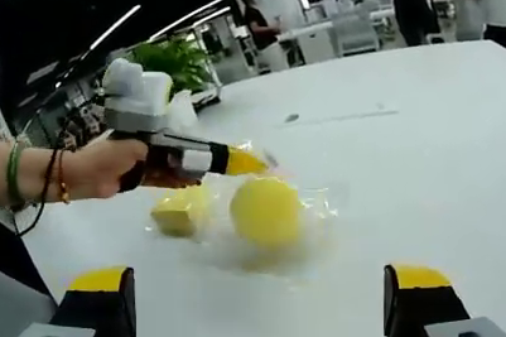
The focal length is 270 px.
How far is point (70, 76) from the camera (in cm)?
474.7
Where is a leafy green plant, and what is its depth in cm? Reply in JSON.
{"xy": [174, 57], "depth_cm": 78.3}
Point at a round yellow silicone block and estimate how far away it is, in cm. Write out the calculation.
Pixel: (264, 207)
Endpoints: (230, 212), (300, 212)
Apparent span = 300 - 230 = 70 px
Actual span ≈ 7.5 cm
Depth = focal length × actual span / apparent span = 270 × 7.5 / 70 = 28.9 cm
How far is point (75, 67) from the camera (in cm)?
478.8
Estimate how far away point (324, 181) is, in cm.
37.1
